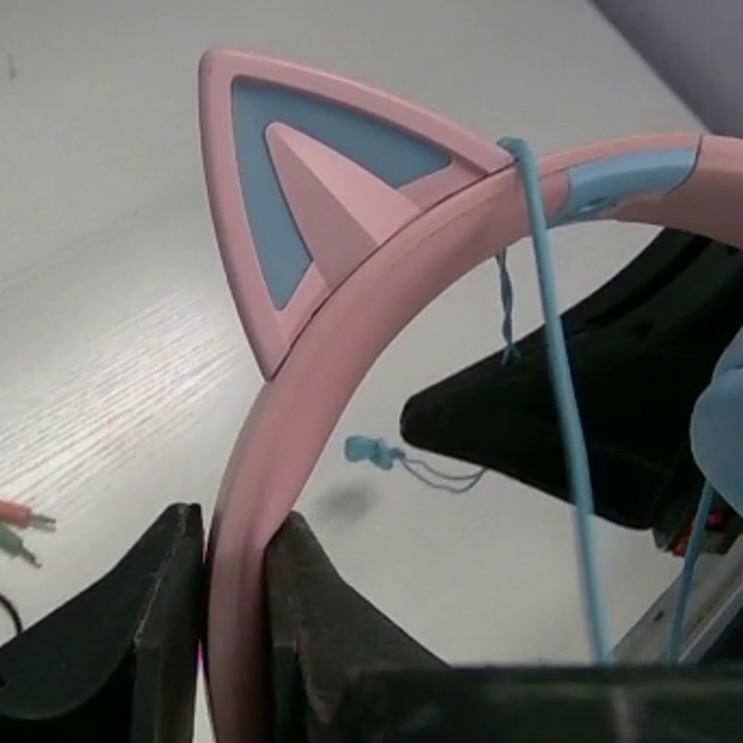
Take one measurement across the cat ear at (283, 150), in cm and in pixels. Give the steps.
True size ≈ 4.1 cm
Edge pixels: (203, 60), (374, 251)
Size in the image = √((374 - 203)² + (251 - 60)²) = 256 px
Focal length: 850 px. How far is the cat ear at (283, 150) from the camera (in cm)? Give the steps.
Depth = focal length · true size / size in the image = 850 · 4.1 / 256 = 13.6 cm
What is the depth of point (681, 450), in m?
0.242
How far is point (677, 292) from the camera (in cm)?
22.7
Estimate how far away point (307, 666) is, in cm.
7.9
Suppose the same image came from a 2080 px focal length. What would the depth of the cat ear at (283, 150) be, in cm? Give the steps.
Depth = focal length · true size / size in the image = 2080 · 4.1 / 256 = 33.3 cm
